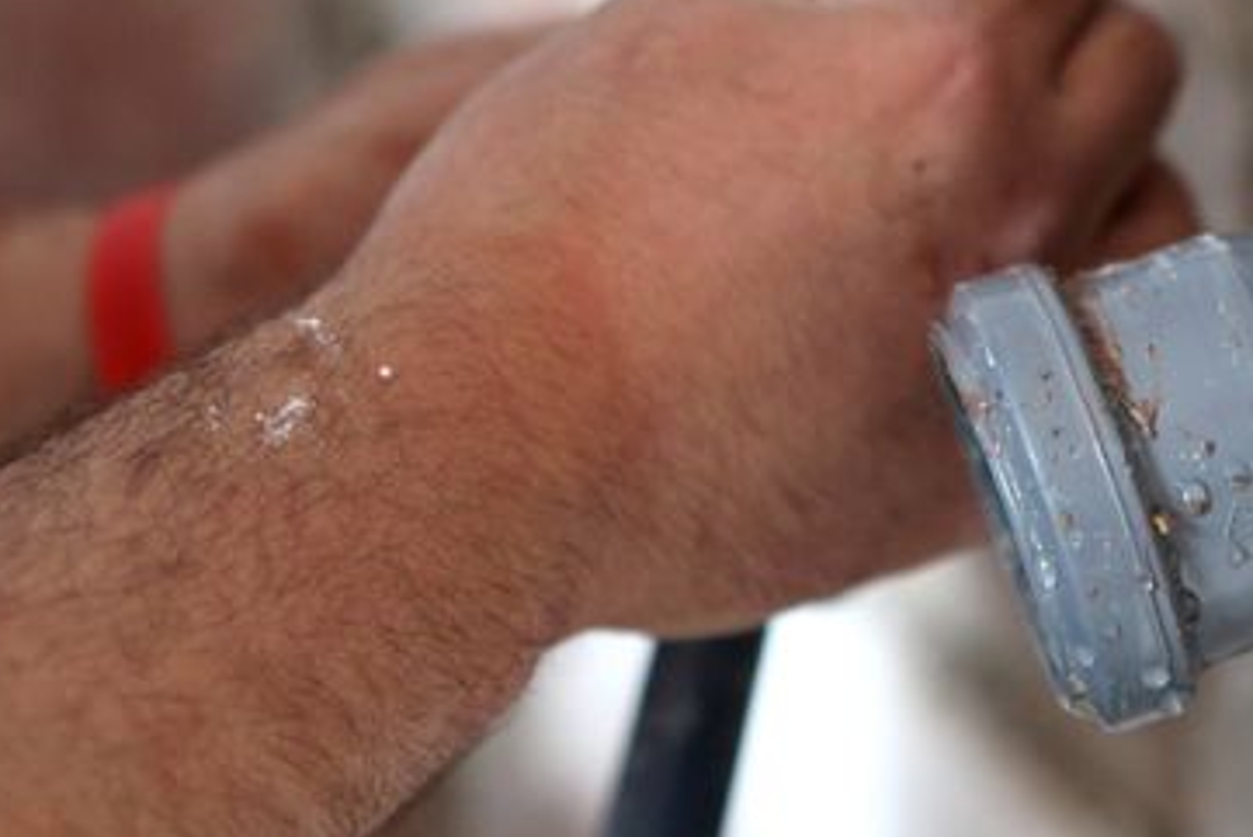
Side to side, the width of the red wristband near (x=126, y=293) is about 1.5cm.
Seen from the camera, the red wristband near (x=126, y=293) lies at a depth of 80.5cm.
